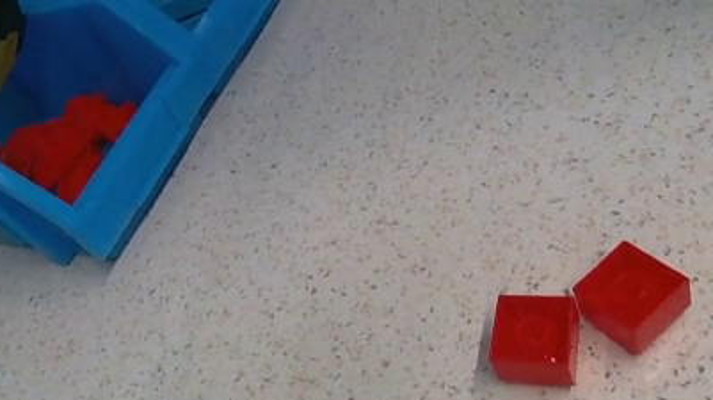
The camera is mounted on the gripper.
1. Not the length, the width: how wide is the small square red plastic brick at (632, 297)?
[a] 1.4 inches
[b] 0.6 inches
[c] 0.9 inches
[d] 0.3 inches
[a]
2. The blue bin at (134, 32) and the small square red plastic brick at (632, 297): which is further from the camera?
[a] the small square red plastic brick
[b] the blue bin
[b]
